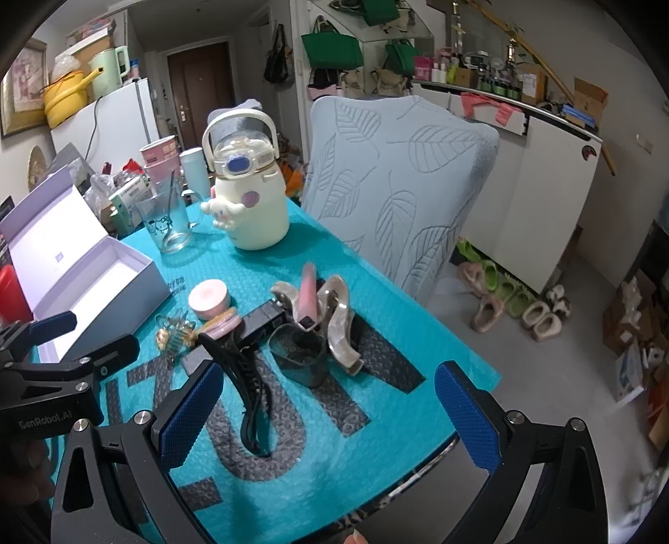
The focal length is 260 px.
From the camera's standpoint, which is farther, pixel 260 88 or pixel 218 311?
pixel 260 88

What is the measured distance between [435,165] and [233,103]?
4032mm

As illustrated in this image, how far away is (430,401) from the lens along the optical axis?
190 millimetres

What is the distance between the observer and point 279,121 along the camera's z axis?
2246 mm

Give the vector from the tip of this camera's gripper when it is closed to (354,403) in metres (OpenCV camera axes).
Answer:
(0.020, 0.061, 0.068)

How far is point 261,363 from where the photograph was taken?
0.235 meters

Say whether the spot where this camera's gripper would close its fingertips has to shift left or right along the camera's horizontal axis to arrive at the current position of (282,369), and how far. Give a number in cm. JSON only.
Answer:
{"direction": "left", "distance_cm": 4.2}

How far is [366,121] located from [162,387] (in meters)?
0.550

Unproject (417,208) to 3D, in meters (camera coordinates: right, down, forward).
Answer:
(0.134, -0.117, 0.364)

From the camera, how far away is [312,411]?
0.197 meters

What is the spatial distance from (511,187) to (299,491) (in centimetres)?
147.1

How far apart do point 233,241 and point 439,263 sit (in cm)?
30.7

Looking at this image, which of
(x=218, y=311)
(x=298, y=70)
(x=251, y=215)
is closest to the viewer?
(x=218, y=311)

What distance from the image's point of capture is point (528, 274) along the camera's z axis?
3.785ft

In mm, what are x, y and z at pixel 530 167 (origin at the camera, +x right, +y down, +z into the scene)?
(981, -575, 868)

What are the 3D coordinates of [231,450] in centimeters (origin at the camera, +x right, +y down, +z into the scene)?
(-8.2, 13.7, 17.1)

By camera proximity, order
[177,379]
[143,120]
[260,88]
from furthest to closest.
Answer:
[260,88] → [143,120] → [177,379]

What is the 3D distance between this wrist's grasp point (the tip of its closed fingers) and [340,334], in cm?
8.6

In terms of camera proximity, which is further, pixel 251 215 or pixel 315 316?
pixel 251 215

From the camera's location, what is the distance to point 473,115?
928 mm

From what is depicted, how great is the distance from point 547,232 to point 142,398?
156.2cm

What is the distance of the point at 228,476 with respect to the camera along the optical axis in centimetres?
15.4

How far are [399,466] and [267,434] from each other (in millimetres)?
109

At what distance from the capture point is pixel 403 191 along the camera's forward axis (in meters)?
0.386

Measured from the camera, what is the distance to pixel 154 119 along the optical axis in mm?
751

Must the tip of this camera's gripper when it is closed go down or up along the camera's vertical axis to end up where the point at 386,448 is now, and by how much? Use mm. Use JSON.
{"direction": "down", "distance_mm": 89}
